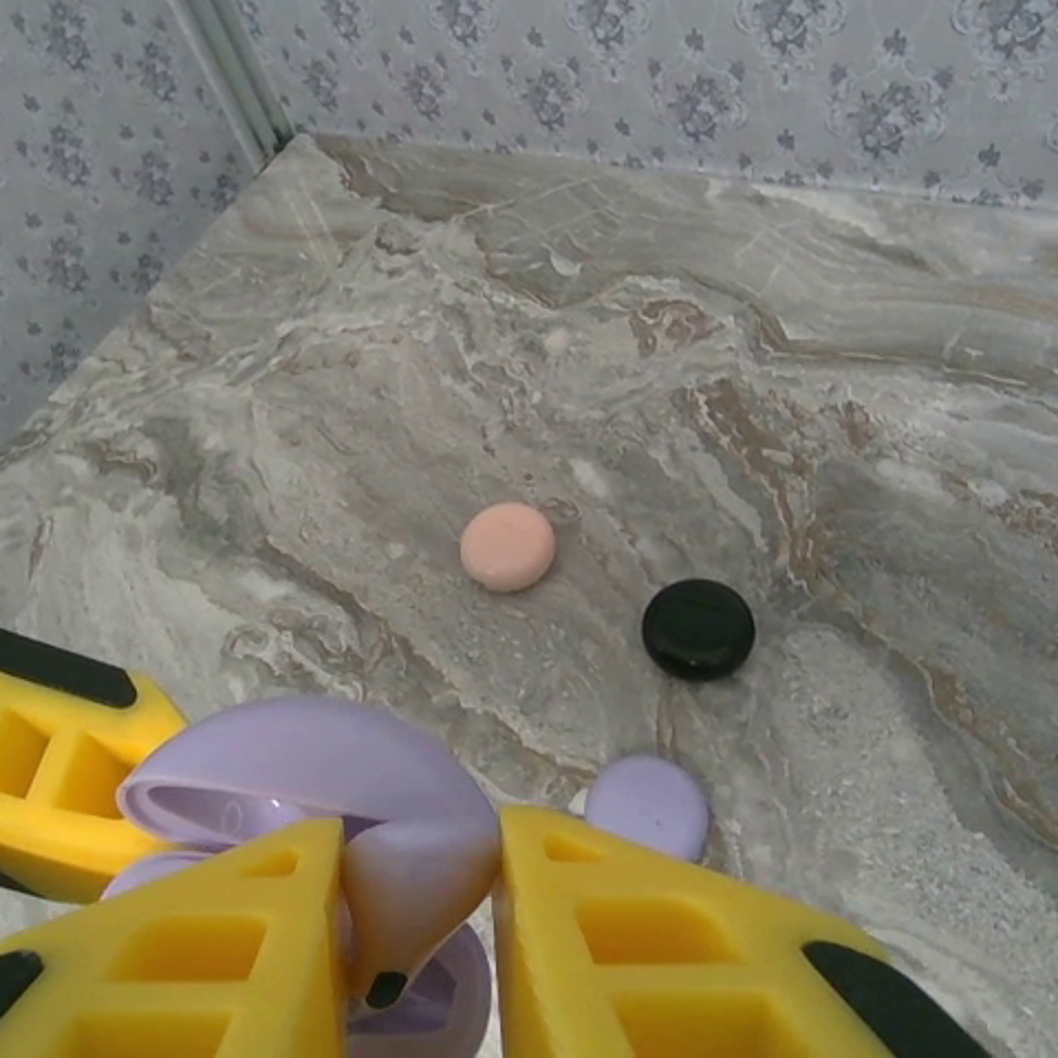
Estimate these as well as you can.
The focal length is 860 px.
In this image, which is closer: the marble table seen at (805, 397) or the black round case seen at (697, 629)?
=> black round case
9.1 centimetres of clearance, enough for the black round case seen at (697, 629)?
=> yep
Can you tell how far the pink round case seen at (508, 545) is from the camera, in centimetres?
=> 44.4
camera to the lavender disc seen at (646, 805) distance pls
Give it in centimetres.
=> 35.0
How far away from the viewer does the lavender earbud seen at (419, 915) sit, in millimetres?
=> 85
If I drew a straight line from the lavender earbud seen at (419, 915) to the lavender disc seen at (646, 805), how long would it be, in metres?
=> 0.291
